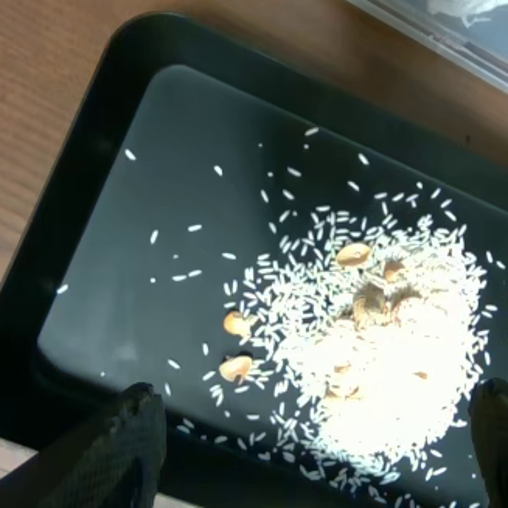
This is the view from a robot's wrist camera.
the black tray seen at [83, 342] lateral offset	Left: 10.9 centimetres
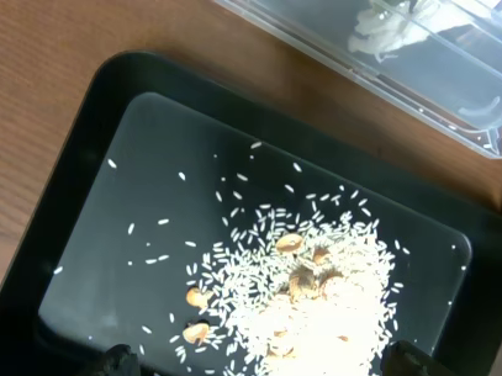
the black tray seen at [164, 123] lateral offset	Left: 5.6 centimetres
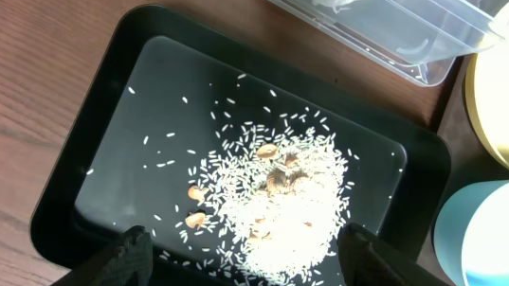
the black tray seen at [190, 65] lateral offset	Left: 4.1 centimetres
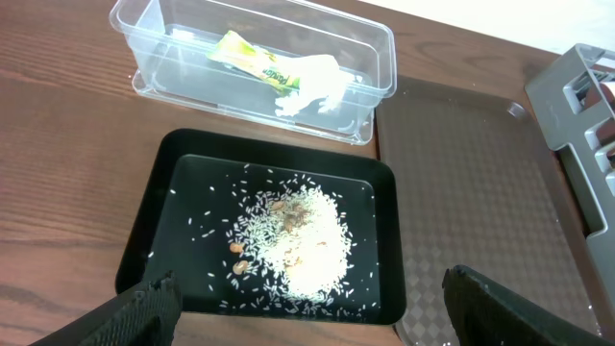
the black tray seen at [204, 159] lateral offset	Left: 12.7 centimetres
